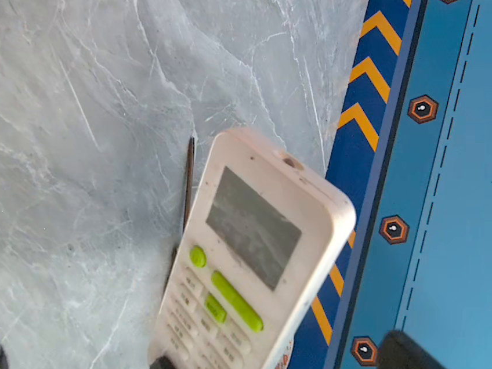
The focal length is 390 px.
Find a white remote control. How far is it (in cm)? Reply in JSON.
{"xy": [270, 224], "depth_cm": 13.2}
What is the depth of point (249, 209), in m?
0.14
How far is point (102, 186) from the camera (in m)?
0.29
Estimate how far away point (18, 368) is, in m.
0.26
